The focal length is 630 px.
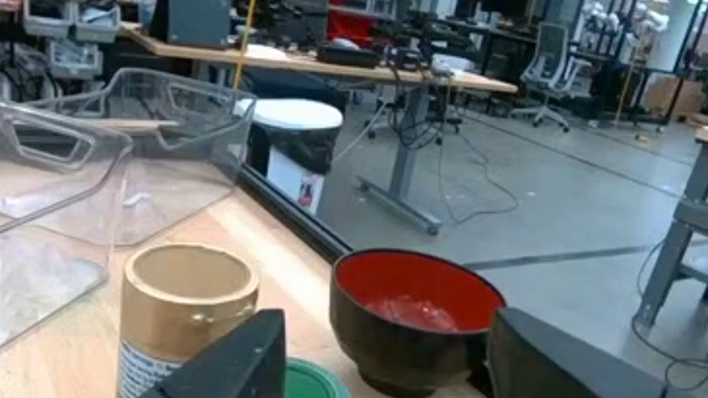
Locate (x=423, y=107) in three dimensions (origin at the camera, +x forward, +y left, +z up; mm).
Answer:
(3329, -360, 472)

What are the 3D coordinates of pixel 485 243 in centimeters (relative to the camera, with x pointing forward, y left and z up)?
(321.4, -66.5, -23.0)

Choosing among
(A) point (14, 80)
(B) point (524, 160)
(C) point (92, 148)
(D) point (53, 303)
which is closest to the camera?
(D) point (53, 303)

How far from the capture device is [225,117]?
68.8 centimetres

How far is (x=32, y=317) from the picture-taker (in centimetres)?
40.5

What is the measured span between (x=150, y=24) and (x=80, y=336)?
7.913 feet

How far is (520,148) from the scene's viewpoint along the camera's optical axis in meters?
5.249

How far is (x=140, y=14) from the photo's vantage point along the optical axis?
2.811m

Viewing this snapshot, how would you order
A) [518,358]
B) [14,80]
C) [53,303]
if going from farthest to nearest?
[14,80] > [53,303] > [518,358]

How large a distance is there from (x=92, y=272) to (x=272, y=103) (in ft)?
7.250

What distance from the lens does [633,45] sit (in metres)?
5.587

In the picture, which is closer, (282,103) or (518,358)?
(518,358)

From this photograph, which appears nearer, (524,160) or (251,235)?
(251,235)

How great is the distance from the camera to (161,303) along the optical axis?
0.806 feet

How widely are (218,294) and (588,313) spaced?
2663 millimetres

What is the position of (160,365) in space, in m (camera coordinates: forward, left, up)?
(0.254, 0.081, -0.069)

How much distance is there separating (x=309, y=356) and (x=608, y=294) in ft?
9.138

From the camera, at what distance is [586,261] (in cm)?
325.6

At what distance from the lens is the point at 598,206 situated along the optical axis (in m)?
4.206

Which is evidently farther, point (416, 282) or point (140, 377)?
point (416, 282)

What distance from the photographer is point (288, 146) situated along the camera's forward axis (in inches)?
95.70

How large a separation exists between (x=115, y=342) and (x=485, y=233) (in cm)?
309.1

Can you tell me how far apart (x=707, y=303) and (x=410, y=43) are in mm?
1901
